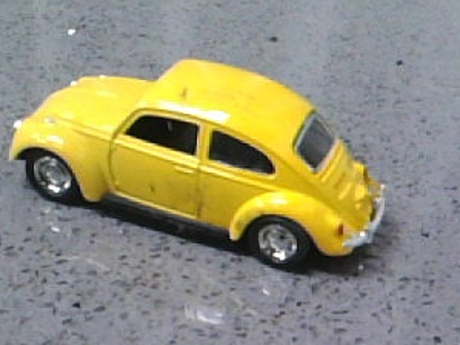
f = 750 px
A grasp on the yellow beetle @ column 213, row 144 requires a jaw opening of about 5 centimeters.
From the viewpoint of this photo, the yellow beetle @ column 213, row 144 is 21 centimeters away.
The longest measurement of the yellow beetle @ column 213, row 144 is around 10 centimeters.
